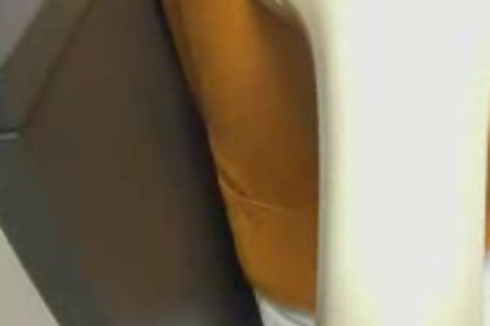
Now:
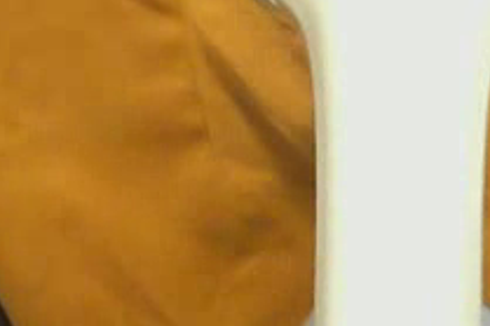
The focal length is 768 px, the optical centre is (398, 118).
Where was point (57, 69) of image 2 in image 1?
out of view
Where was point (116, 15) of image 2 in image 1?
out of view
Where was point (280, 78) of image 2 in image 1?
out of view
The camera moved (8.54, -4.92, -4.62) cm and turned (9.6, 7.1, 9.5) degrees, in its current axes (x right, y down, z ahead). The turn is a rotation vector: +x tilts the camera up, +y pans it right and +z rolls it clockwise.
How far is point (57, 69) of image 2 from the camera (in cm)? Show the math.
In image 1: out of view, so can't triangulate
Depth ≈ 32.9 cm
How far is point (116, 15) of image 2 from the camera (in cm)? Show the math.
In image 1: out of view, so can't triangulate
Depth ≈ 33.3 cm
